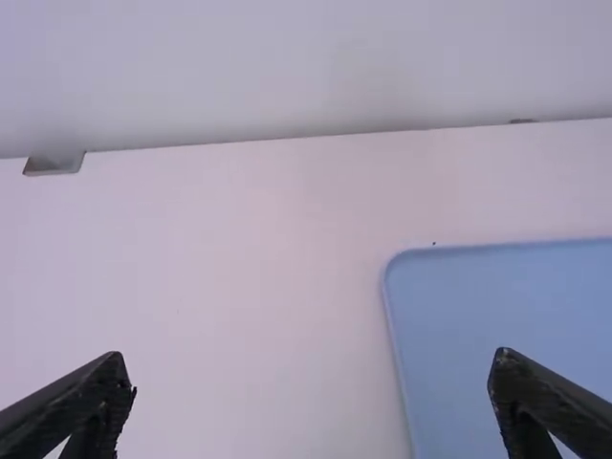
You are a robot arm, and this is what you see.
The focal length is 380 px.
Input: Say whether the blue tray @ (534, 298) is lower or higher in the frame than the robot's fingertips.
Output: Higher
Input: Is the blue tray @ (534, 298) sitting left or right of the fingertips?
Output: Right
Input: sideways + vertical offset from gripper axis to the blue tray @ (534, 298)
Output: Right: 20.2cm and down: 12.6cm
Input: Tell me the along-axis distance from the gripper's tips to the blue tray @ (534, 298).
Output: 20.6cm
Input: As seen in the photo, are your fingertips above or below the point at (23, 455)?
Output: Above
